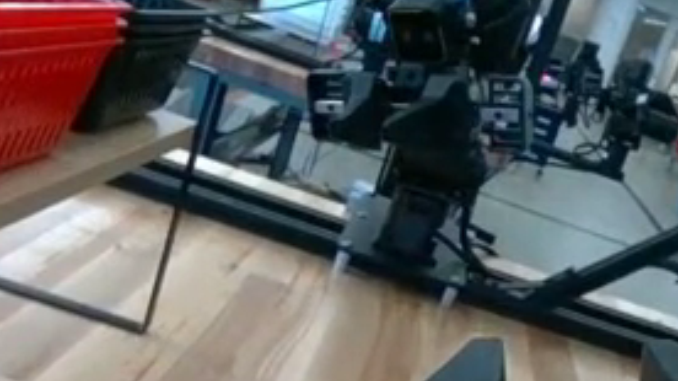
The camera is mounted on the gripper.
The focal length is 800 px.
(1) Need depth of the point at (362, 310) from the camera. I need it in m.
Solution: That's 0.694 meters.
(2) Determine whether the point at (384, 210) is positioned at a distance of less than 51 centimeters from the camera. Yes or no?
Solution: No
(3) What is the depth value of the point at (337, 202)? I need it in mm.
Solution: About 986 millimeters from the camera.
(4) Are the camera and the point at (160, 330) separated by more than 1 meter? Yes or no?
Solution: No
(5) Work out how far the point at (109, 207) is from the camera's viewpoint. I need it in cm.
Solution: The point at (109, 207) sits about 75.1 centimeters away.
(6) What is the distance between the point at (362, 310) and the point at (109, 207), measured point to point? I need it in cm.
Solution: It's about 23.9 centimeters.
